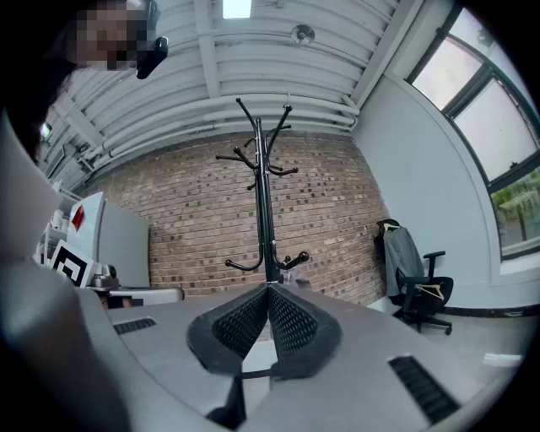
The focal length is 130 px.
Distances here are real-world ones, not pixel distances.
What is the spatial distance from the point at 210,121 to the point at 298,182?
4.134 ft

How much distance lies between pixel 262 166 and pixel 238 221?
2.315 ft

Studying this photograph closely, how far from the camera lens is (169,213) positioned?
1.016m

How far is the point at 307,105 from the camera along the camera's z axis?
1.241 m

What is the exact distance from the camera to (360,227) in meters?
1.176

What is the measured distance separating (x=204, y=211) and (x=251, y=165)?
2.767ft

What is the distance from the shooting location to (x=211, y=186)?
1.132 meters

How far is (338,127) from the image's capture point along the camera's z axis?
4.853ft

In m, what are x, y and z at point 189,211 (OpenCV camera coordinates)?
(-0.734, -0.067, 1.043)

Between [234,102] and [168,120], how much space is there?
2.649 ft

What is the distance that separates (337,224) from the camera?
115.6 centimetres

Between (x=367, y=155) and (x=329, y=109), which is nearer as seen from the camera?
(x=329, y=109)

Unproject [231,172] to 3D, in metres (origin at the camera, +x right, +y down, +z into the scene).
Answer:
(-0.384, -0.461, 1.198)

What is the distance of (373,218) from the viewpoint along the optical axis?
1231 millimetres

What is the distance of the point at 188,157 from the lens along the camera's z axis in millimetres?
1212

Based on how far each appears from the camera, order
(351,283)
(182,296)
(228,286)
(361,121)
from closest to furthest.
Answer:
(182,296) → (228,286) → (351,283) → (361,121)

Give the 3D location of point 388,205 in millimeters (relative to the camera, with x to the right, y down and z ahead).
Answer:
(1513, -169, 1274)

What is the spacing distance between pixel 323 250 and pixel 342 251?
210 millimetres

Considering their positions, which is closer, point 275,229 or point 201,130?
point 275,229

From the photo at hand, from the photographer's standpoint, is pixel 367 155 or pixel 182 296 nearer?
pixel 182 296

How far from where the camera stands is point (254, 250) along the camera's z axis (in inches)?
39.78

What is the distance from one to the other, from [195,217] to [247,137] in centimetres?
109.0

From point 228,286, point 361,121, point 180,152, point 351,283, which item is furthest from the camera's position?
point 361,121
